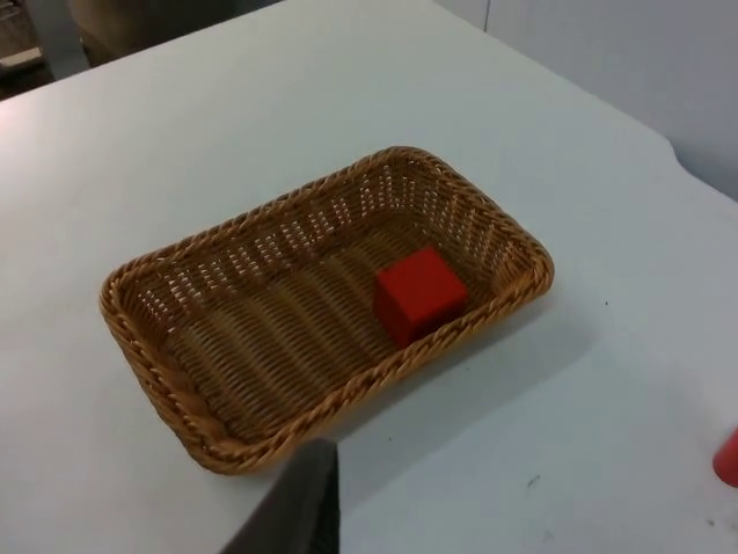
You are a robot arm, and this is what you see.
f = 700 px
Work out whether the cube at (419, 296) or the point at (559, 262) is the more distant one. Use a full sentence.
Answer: Comparing how far the cube at (419, 296) and the point at (559, 262) are from the camera, the farther is the point at (559, 262).
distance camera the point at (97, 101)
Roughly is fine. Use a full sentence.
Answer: The distance from the camera to the point at (97, 101) is 76cm.
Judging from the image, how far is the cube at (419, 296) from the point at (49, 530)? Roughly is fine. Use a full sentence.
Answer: The distance of the cube at (419, 296) from the point at (49, 530) is about 29cm.
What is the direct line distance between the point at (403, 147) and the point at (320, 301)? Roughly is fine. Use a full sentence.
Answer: The direct distance between the point at (403, 147) and the point at (320, 301) works out to 15cm.
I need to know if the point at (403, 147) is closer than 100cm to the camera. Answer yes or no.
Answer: yes
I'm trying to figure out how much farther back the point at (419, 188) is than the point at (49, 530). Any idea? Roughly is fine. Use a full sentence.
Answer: The point at (419, 188) is farther from the camera than the point at (49, 530) by 16cm.
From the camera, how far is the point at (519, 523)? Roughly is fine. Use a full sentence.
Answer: The point at (519, 523) appears at a camera distance of 45cm.
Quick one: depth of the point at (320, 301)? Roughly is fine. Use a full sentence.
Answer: From the viewpoint of this photo, the point at (320, 301) is 56cm away.
